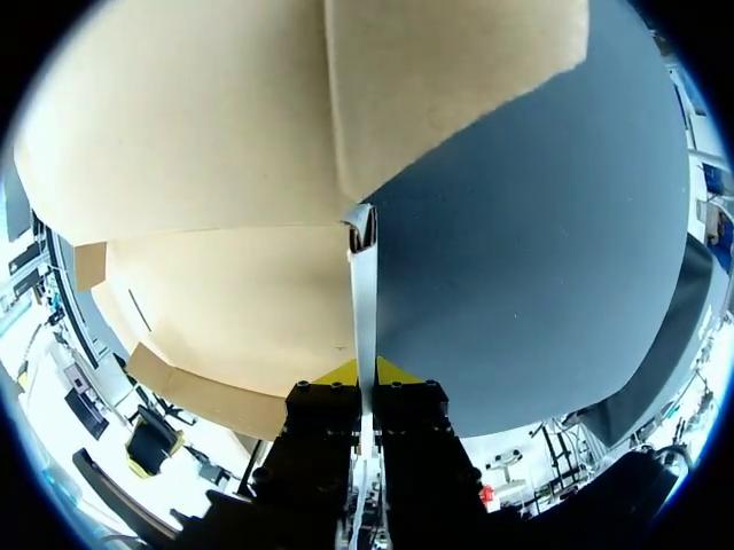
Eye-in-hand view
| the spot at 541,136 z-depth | 4 inches |
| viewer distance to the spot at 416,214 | 5 inches |
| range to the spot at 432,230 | 5 inches |
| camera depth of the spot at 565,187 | 4 inches |
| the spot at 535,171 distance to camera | 4 inches |
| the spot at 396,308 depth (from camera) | 6 inches |
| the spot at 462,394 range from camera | 7 inches |
